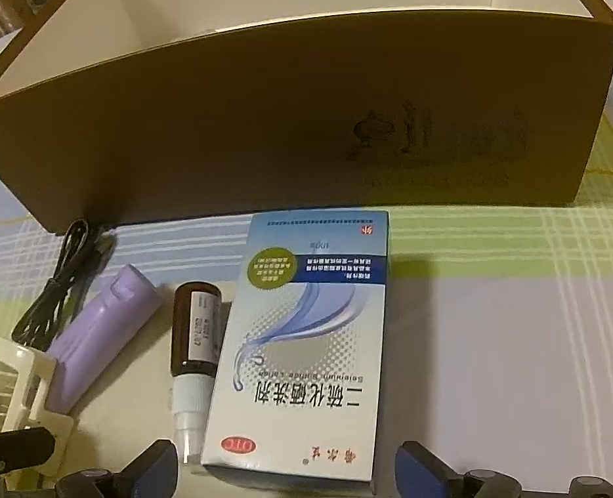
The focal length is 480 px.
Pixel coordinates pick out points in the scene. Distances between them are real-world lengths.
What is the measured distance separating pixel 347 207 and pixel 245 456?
0.504ft

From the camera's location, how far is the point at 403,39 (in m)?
0.183

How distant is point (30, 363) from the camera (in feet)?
0.682

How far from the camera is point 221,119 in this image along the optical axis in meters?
0.226

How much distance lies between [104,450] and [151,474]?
13.8 cm

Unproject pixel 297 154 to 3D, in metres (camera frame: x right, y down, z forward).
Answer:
(-0.004, -0.047, 0.244)

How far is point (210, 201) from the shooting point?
0.278 meters

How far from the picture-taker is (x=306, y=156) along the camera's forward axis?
244mm

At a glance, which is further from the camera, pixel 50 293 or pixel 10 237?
pixel 10 237

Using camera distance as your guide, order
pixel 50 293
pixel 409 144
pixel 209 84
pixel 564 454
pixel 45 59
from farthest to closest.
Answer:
1. pixel 45 59
2. pixel 50 293
3. pixel 409 144
4. pixel 209 84
5. pixel 564 454

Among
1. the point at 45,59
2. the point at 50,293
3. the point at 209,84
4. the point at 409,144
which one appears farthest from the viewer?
the point at 45,59

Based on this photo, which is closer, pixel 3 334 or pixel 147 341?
pixel 147 341

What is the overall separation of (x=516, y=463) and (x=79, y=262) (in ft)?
0.853

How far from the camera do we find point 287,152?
243 mm

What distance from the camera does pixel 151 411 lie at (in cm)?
22.4

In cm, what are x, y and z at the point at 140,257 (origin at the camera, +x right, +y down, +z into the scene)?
(-9.9, 0.3, 28.4)

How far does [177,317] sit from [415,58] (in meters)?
0.157

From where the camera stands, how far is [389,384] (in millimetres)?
211

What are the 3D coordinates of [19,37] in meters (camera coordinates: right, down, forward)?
(-0.195, -0.158, 0.280)

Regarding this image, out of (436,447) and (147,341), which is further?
(147,341)

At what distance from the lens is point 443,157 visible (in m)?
0.235

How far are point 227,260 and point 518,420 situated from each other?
170 mm

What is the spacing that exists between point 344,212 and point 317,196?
0.164 ft
